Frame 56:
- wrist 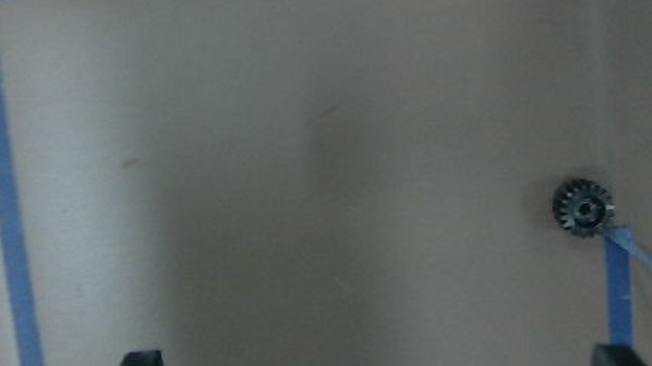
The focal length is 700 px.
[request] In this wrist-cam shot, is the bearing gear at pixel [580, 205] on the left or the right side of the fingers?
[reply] right
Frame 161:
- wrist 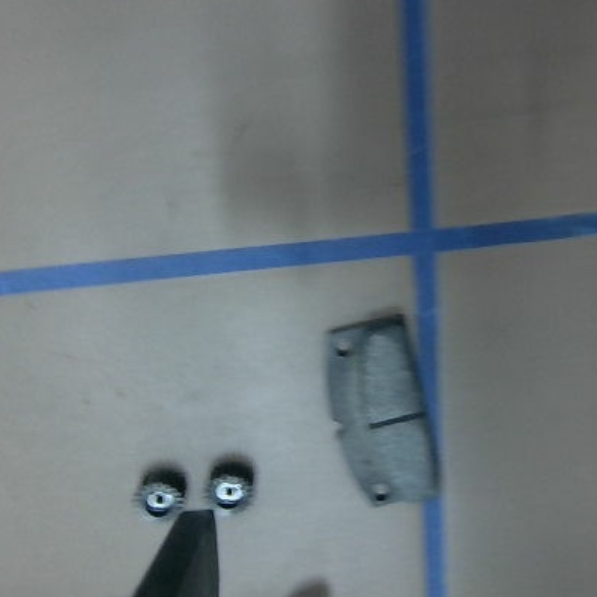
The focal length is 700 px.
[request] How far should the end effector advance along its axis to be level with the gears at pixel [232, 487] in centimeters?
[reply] 14.9 centimeters
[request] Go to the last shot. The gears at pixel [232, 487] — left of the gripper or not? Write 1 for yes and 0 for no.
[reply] 1
